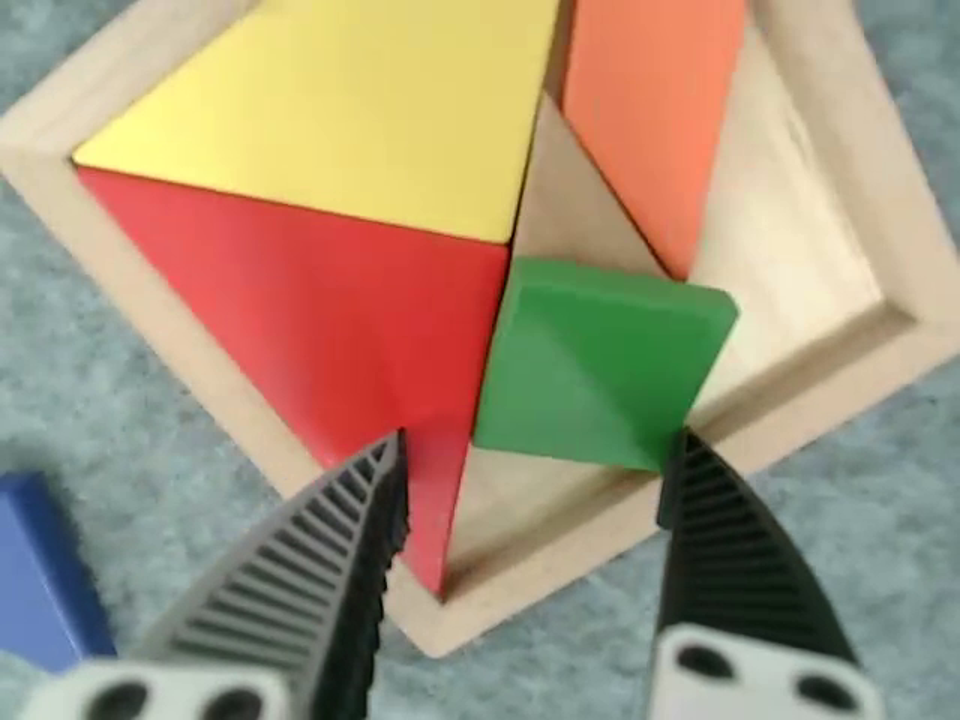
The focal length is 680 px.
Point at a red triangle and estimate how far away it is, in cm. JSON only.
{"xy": [302, 315], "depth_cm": 11.4}
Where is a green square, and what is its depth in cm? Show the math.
Location: (600, 362)
Endpoints: (490, 348), (701, 387)
Size in pixels = √((701 − 490)² + (387 − 348)²) = 215 px
True size ≈ 3.6 cm
Distance from the camera = focal length × true size / size in pixels = 680 × 3.6 / 215 = 11.4 cm
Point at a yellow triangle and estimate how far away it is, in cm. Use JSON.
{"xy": [347, 122], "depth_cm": 10.5}
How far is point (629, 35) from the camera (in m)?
0.102
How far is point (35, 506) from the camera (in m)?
0.125
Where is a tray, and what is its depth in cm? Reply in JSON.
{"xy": [810, 387], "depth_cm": 12.5}
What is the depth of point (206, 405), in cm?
12.0
